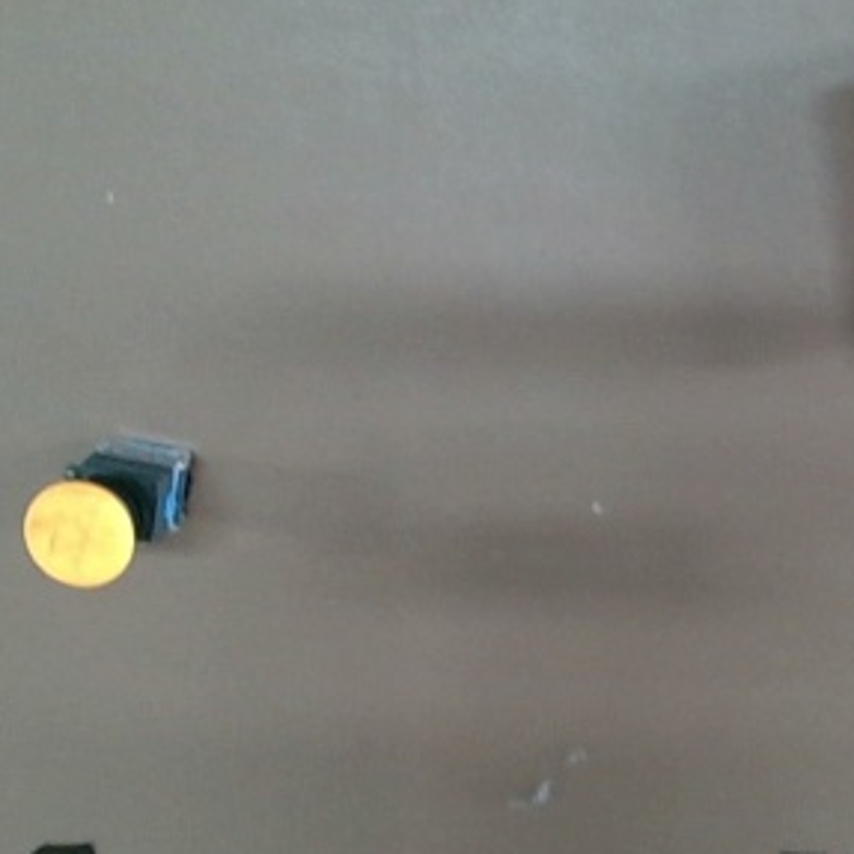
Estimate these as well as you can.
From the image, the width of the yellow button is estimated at 3.9 centimetres.
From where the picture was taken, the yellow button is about 40.7 centimetres away.
